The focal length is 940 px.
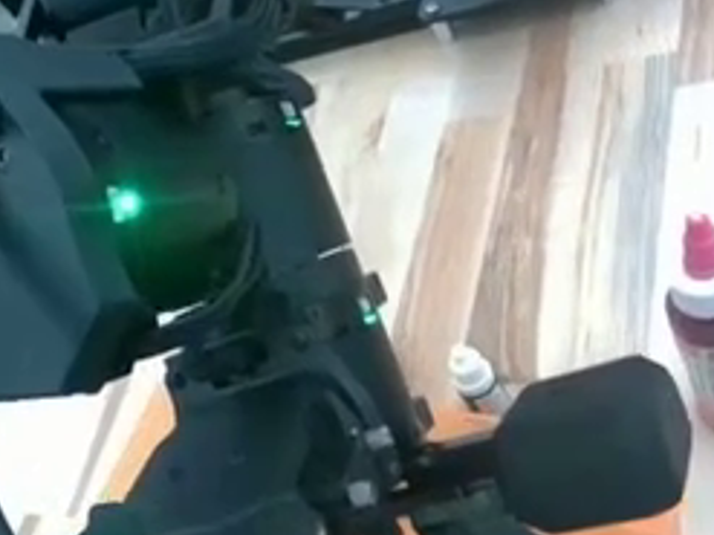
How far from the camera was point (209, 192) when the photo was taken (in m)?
0.223

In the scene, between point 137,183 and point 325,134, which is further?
point 325,134

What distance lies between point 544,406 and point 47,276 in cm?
12.8

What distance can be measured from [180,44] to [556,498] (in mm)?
142

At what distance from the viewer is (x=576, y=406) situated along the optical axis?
0.780 feet

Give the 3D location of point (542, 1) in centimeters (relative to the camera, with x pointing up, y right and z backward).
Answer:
(16.8, 11.4, -64.9)

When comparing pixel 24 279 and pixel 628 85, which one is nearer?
pixel 24 279

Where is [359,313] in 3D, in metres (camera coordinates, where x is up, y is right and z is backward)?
(-0.013, 0.000, -0.265)

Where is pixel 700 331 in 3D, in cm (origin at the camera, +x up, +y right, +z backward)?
(-2.4, 12.1, -35.8)

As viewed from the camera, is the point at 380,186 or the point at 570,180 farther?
the point at 380,186

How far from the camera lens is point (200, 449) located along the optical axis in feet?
0.753

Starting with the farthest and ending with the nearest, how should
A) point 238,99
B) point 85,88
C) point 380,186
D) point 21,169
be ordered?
1. point 380,186
2. point 238,99
3. point 85,88
4. point 21,169

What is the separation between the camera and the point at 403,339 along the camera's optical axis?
51.8 centimetres

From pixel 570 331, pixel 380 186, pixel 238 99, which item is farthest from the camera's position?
pixel 380 186

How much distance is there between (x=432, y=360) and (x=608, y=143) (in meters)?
0.156

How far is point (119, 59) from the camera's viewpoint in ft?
0.728

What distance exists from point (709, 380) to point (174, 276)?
245 mm

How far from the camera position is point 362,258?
1.870ft

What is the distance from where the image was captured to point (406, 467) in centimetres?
25.9

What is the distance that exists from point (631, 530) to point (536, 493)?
0.185 m

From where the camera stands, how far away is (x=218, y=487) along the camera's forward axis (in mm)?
212

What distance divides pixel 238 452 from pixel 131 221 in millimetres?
64

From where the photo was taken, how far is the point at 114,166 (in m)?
0.199
